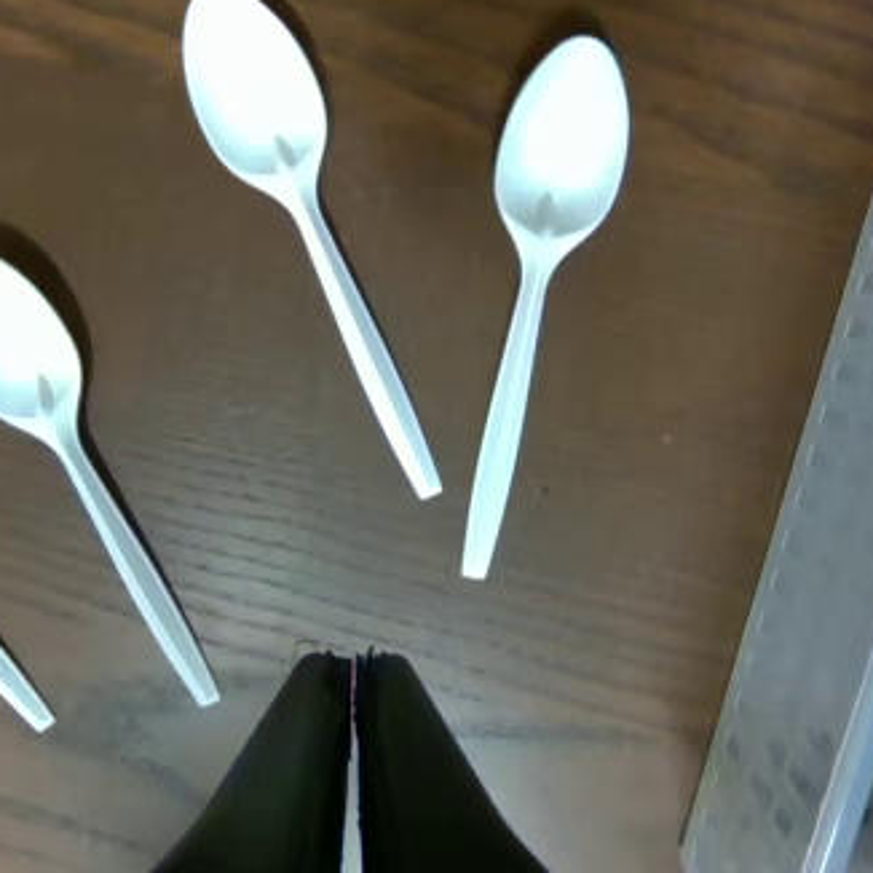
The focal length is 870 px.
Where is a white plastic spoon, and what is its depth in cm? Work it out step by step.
Pixel: (569, 119)
Opposite edges: (474, 479), (594, 39)
Span in the image = sqrt((594 - 474)^2 + (479 - 39)^2) = 456 px
Real span ≈ 13.6 cm
Distance = focal length * real span / span in the image = 870 * 13.6 / 456 = 25.9 cm
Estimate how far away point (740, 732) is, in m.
0.27
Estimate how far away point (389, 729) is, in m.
0.07
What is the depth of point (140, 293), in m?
0.28
